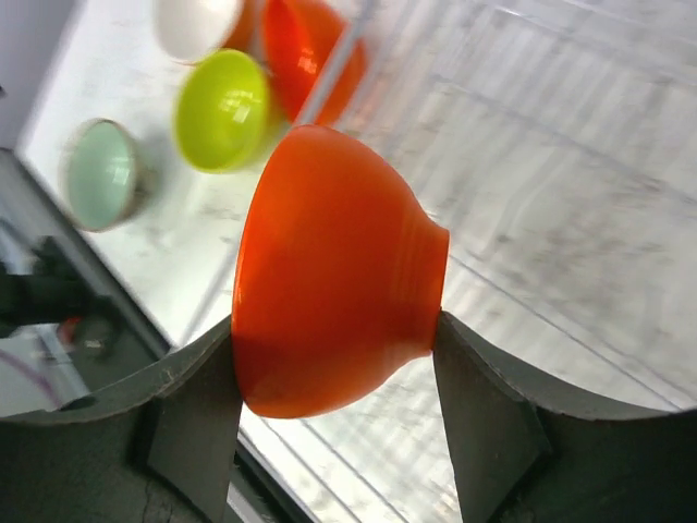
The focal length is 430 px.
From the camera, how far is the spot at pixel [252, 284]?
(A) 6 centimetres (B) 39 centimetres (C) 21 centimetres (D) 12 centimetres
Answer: (D) 12 centimetres
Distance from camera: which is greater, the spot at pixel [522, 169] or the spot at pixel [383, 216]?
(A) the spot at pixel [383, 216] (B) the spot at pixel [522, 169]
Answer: (B) the spot at pixel [522, 169]
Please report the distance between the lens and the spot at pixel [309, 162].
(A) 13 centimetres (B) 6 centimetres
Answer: (A) 13 centimetres
